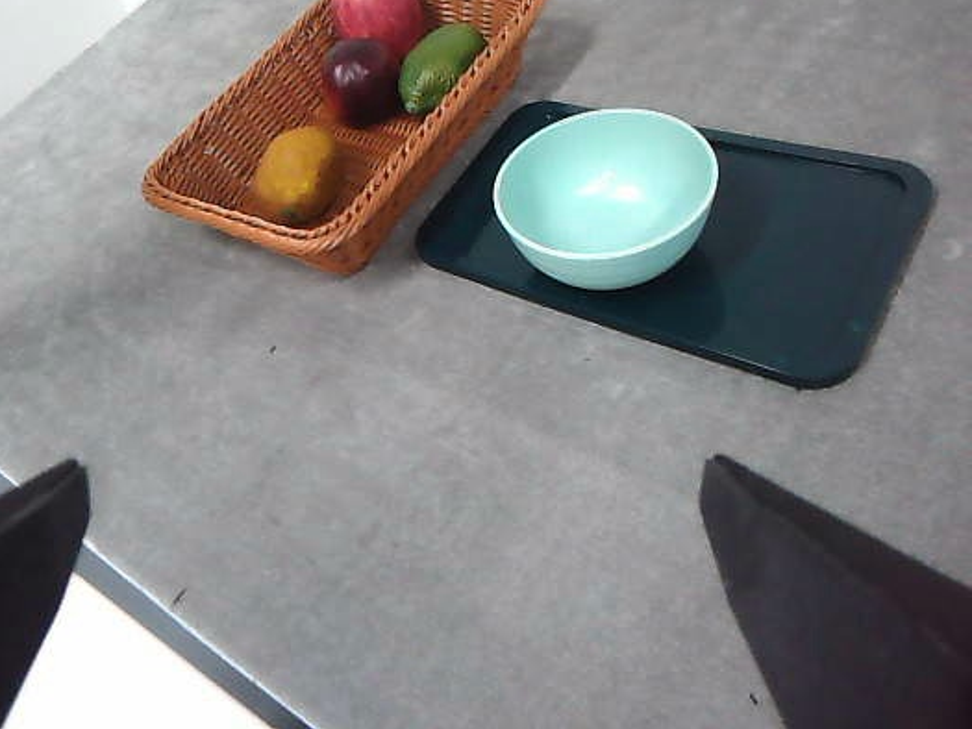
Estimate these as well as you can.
[request] Is the bowl seen at (604, 198) on the left or right of the gripper as seen in the photo?
[reply] right
[request] Is the plate seen at (824, 267) on the left or right of the gripper as seen in the photo?
[reply] right
[request] Is the golden oval fruit seen at (297, 171) on the left or right of the gripper as seen in the photo?
[reply] left
[request] How much further along its pointing direction must the tool tip go to reach the level of the golden oval fruit seen at (297, 171)? I need it in centimeters.
[reply] 43.2 centimeters
[request] Approach-axis distance from fingertips to the bowl seen at (604, 198), please. I need it in centimeters.
[reply] 38.8 centimeters
